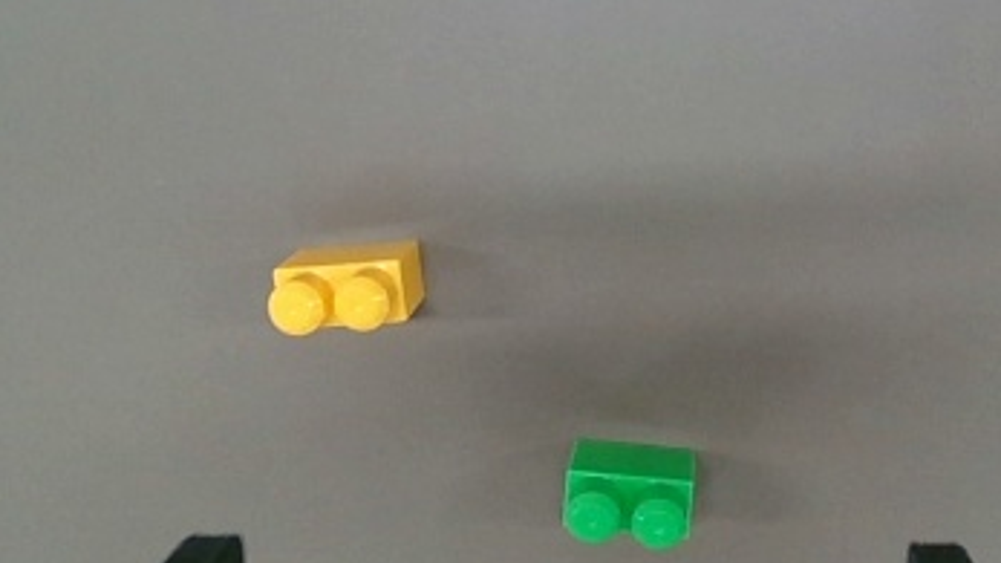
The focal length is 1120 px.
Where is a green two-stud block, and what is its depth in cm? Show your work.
Location: (630, 492)
Edge pixels: (563, 488), (692, 500)
Span in the image = sqrt((692 - 563)^2 + (500 - 488)^2) = 130 px
True span: about 6.3 cm
Distance from the camera = focal length * true span / span in the image = 1120 * 6.3 / 130 = 54.3 cm
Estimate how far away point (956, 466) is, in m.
0.575
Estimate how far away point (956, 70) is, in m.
0.541
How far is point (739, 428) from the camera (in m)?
0.576
